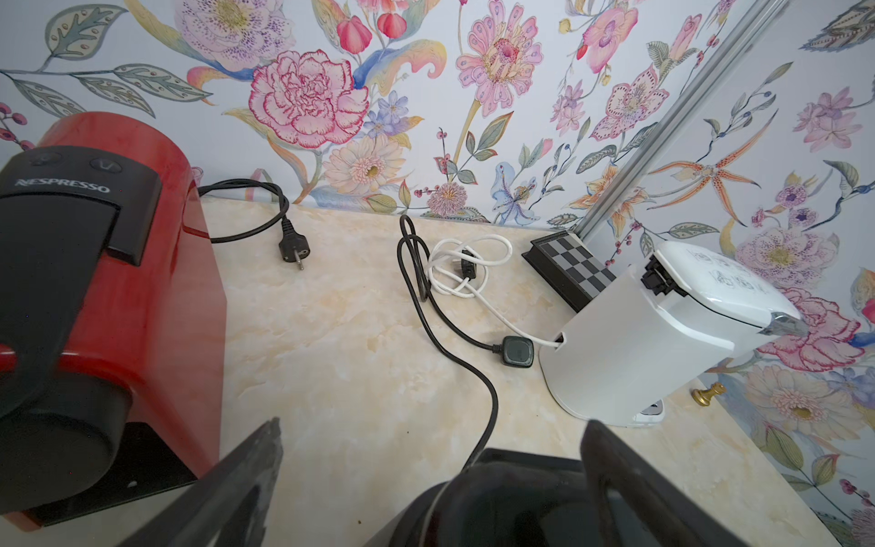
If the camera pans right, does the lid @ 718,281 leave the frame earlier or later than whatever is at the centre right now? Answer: Later.
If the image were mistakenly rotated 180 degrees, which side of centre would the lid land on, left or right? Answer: Left.
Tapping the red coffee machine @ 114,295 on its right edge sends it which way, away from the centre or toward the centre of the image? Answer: Away from the centre.
